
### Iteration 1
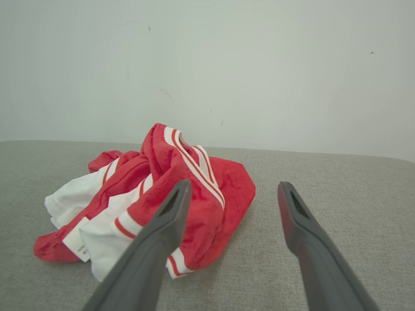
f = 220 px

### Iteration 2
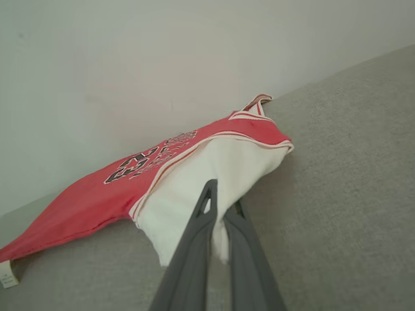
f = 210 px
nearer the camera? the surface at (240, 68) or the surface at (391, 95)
surface at (391, 95)
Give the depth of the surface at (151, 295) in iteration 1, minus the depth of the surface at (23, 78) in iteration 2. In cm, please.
-40.2
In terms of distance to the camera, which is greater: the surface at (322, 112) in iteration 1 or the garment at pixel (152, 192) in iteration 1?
surface at (322, 112) in iteration 1
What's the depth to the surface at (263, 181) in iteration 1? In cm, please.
32.7
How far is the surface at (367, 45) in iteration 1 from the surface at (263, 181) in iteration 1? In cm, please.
46.2
